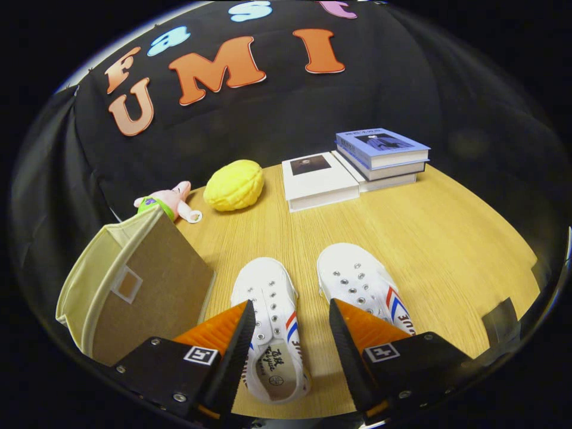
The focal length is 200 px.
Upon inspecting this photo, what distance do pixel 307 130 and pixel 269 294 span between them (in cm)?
72.1

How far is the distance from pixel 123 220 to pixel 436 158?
1.75 meters

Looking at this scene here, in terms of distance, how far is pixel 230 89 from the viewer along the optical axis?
0.58 m

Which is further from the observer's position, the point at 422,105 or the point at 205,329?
the point at 422,105

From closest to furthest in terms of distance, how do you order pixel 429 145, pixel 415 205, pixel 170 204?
pixel 415 205, pixel 170 204, pixel 429 145

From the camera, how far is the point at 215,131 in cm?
68.9

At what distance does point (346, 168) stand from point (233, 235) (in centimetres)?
34.0

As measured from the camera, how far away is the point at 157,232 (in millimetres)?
200

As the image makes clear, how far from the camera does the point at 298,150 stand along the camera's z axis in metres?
0.77

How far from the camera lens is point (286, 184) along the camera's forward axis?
1.554 ft

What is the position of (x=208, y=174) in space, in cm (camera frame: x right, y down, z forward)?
(-34.3, -20.3, 80.2)

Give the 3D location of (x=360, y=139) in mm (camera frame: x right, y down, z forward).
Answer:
(199, -237, 469)

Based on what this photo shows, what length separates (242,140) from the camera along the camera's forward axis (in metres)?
0.72

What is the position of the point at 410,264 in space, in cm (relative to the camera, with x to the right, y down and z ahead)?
(18.0, 8.1, 23.4)

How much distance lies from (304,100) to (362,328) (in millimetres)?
800

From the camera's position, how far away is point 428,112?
0.58 m

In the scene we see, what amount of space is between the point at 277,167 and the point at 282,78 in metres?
0.42

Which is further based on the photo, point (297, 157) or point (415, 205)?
point (297, 157)

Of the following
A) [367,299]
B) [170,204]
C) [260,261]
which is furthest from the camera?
[170,204]

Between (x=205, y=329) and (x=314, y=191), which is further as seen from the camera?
(x=314, y=191)

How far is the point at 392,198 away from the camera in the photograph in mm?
386

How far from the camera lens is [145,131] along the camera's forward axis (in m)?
0.63

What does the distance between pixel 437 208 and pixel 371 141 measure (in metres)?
0.25
